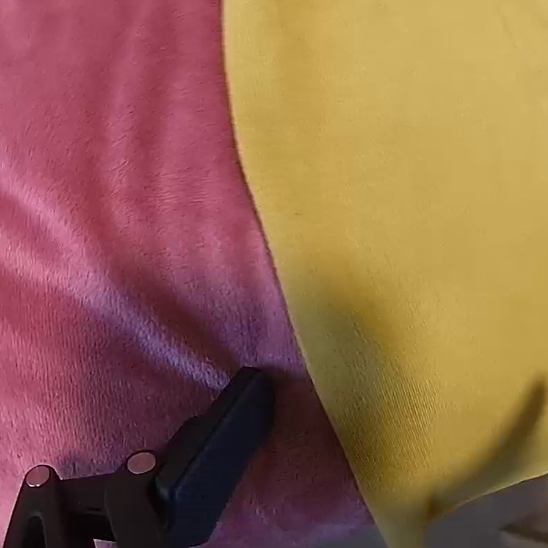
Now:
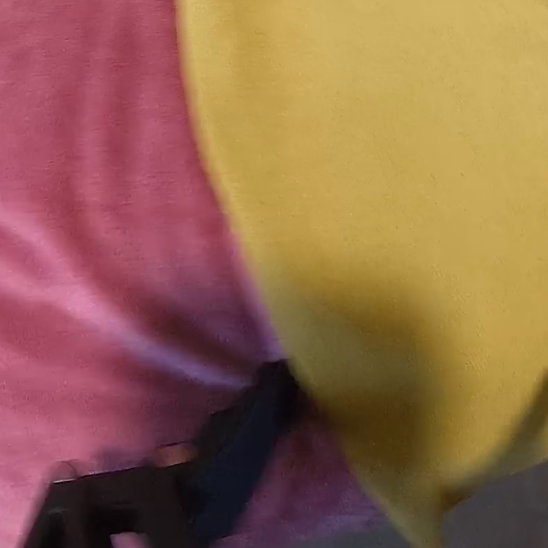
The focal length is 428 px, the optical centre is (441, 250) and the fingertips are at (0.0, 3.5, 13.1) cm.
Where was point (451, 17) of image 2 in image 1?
[480, 49]
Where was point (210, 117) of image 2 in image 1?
[248, 118]
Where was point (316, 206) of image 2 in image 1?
[339, 222]
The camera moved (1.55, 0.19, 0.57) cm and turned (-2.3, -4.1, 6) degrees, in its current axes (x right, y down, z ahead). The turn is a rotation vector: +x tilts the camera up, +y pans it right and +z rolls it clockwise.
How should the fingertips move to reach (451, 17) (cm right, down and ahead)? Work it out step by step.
Match in image 1: (480, 49)
Lens distortion: noticeable, but triangulation still works here
With the camera's turn undone = (480, 49) rotated by (2.3, 4.1, -6) degrees = (489, 21)
Parallax in x = 489 - 451 = 38 px
Pixels from centre = 489 - 441 = 48 px
Depth = (focal length * move right - pixels from centre * move ahead) / parallax = (428 * 1.55 - 48 * 0.57) / 38 = (663.4 - 27.36) / 38 = 636.04 / 38 = 16.7 cm
Right of the camera ~ 0.4 cm
Down from the camera ~ -10.1 cm
From the fingertips = (right, down, depth) - fingertips = (0.4, -10.1, 16.7) - (0.0, 3.5, 13.1) = (0.4, -13.6, 3.6) cm
Between the fingers? no
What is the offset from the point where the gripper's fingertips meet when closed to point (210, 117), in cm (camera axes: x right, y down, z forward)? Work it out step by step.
Match in image 1: (248, 118)
Lens distortion: too large to triangulate
Estimated depth ~ 11.1 cm
Right of the camera ~ -7.0 cm
Down from the camera ~ -4.0 cm
From the fingertips = (right, down, depth) - fingertips = (-7.0, -4.0, 11.1) - (0.0, 3.5, 13.1) = (-7.0, -7.5, -2.0) cm
Between the fingers? no
